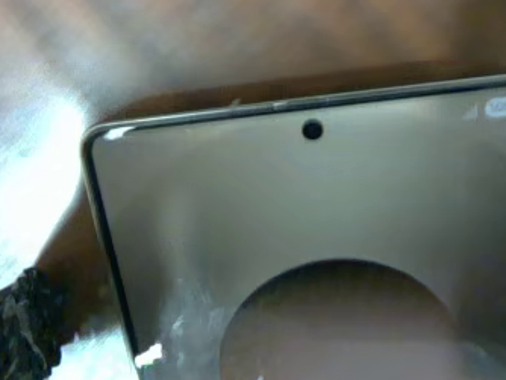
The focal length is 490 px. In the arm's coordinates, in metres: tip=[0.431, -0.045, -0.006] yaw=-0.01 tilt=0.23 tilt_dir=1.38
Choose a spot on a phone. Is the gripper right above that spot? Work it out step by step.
Phone: pixel (323, 223)
Going straight down, the gripper lands at: (303, 309)
Error right in the image ≈ 0.004 m
Error up in the image ≈ 0.018 m
Image right, in the arm's axes = (cos(yaw), sin(yaw)) = (cos(-0.01), sin(-0.01)) = (1.000, -0.010)
Image up, in the arm's axes = (-sin(yaw), cos(yaw)) = (0.010, 1.000)
Move = error right × image right + error up × image up = 0.004 × (1.000, -0.010) + 0.018 × (0.010, 1.000) = (0.004, 0.018) m
New position = tip + move = (0.431, -0.045) + (0.004, 0.018) = (0.435, -0.027) m
Length of the move = √(0.004² + 0.018²) = 0.018 m
Lined up (within 0.02 m)? 0.018 < 0.02, so yes
